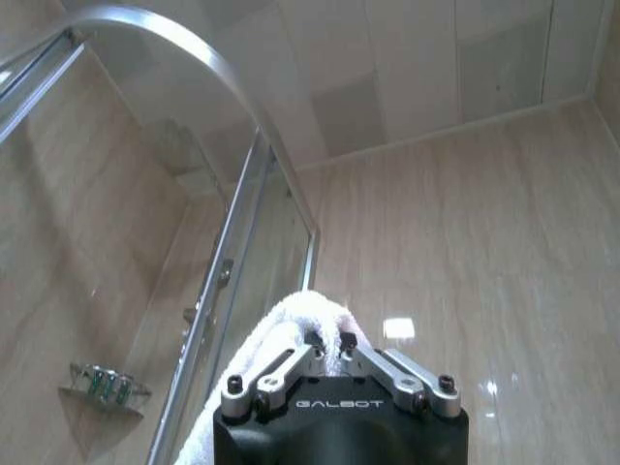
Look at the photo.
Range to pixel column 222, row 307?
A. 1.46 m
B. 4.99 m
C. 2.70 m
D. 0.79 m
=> D. 0.79 m
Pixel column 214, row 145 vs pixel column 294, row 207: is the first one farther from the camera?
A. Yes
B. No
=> A. Yes
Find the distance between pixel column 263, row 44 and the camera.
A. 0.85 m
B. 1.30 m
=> B. 1.30 m
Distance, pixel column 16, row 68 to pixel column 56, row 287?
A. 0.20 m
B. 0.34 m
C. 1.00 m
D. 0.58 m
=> D. 0.58 m
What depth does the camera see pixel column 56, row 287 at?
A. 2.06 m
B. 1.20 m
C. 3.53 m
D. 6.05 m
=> B. 1.20 m
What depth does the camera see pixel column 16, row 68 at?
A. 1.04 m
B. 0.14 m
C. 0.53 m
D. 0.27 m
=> A. 1.04 m
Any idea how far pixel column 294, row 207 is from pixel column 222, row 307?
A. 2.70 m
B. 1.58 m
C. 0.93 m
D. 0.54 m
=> D. 0.54 m
